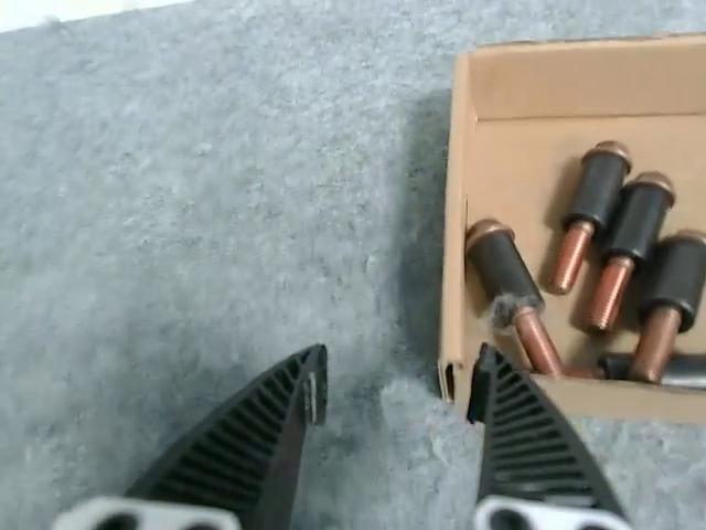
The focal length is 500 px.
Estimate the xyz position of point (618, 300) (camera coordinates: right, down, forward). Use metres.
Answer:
(0.093, 0.013, 0.184)

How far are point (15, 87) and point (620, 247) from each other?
38.2 cm

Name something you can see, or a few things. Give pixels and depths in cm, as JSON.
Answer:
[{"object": "cardboard box", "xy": [455, 221], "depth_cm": 17.5}]

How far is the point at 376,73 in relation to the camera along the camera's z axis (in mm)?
291

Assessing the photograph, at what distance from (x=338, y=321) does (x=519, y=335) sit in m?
0.072

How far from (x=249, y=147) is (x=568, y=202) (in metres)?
0.165

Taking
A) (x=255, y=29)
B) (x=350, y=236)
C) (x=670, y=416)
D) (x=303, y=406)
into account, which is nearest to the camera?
(x=303, y=406)

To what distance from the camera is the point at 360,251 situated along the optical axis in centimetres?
22.3

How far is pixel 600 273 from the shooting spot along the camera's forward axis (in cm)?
19.7

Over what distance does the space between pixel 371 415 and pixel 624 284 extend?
10.6 centimetres

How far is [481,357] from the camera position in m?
0.118

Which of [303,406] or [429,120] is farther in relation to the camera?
[429,120]

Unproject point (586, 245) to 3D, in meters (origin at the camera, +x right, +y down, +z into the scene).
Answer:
(0.087, -0.008, 0.196)

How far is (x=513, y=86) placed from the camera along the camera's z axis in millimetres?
234

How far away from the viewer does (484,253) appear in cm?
19.3

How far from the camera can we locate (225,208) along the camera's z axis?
9.79 inches

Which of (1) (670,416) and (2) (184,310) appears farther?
(2) (184,310)

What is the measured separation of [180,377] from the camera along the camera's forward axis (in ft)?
0.662
